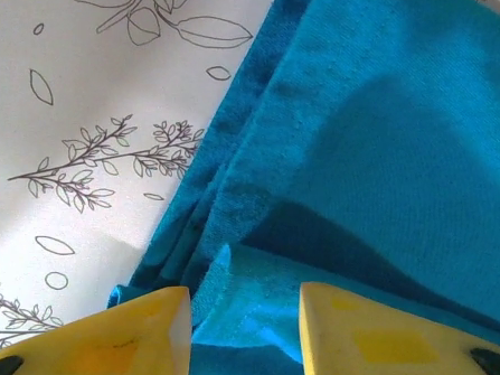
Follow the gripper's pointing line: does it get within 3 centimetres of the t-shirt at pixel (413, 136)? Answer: no
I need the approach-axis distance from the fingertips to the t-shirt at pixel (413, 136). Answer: about 1.9 inches
